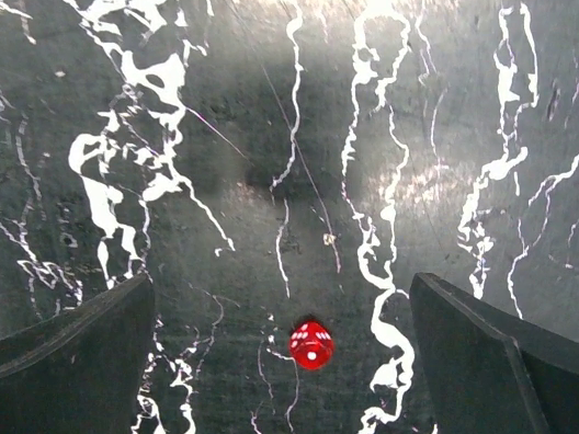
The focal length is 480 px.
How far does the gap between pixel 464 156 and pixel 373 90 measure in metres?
0.055

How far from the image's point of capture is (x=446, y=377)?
11.6 cm

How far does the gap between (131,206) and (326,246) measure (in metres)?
0.100

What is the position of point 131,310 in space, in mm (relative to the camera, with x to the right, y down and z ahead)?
(-42, 25, 125)

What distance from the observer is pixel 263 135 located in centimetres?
22.4

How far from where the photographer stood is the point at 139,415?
0.916 ft

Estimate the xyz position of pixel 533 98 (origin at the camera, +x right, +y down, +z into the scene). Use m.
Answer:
(0.113, -0.055, 0.218)

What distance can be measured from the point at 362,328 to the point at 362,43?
0.479 feet

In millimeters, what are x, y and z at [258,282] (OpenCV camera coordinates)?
(-16, 34, 250)

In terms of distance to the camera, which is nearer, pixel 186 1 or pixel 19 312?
pixel 186 1

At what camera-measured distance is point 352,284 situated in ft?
0.820

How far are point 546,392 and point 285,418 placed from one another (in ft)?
0.756

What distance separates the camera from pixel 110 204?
9.27 inches

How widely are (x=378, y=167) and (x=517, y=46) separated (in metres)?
0.080

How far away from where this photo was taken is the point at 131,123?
222mm

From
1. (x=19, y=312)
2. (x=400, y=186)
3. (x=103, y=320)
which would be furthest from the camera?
(x=19, y=312)

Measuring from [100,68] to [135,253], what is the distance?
0.091 metres

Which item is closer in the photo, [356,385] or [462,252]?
[462,252]

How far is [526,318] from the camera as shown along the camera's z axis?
0.842 feet

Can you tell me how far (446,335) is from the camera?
4.57 inches

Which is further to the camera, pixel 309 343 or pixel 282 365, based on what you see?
pixel 282 365

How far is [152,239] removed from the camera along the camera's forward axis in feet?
0.792

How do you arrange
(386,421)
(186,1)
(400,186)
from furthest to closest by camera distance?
1. (386,421)
2. (400,186)
3. (186,1)
